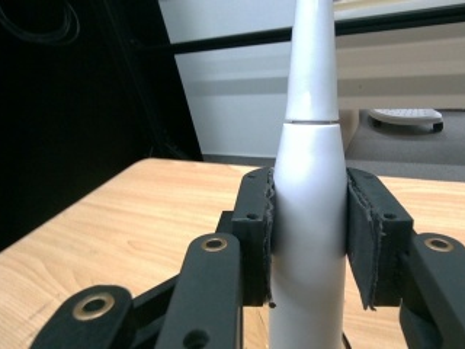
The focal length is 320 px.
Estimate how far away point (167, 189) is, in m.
0.450
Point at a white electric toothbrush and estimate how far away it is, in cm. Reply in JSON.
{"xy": [308, 167], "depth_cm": 9.2}
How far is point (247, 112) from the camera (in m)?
1.479
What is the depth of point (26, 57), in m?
1.086
